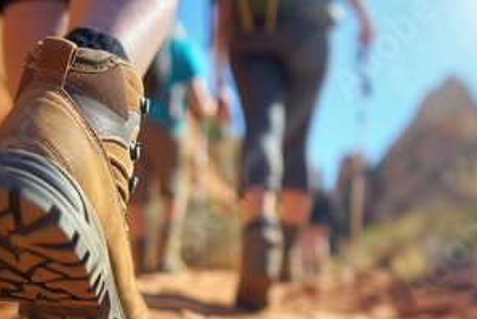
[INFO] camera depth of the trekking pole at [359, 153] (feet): 11.8
